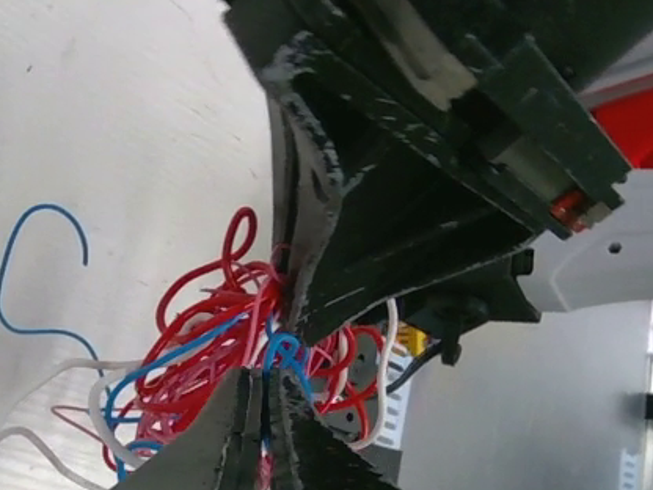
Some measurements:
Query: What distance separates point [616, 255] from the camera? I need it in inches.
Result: 12.0 inches.
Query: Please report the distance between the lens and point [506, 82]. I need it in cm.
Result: Its depth is about 11.2 centimetres.
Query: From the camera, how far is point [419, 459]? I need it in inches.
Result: I'd say 19.3 inches.
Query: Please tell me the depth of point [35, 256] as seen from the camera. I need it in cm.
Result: Point [35, 256] sits about 31.8 centimetres away.
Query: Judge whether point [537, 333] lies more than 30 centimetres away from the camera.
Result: yes
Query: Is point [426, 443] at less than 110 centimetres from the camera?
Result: yes
